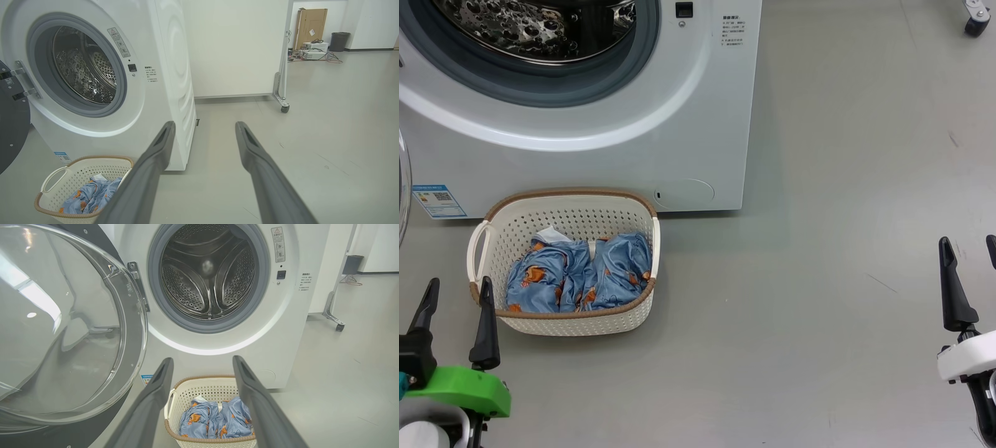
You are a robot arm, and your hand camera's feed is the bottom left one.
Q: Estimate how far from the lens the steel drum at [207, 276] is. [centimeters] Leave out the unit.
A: 72.8
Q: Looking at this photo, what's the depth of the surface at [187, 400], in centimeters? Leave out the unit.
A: 59.0
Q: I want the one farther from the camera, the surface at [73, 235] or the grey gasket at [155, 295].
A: grey gasket at [155, 295]
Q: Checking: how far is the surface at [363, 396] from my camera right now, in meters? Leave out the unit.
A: 0.591
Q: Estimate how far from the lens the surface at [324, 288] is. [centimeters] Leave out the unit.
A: 103.8
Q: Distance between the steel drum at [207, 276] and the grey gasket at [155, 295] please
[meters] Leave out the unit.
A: 0.357
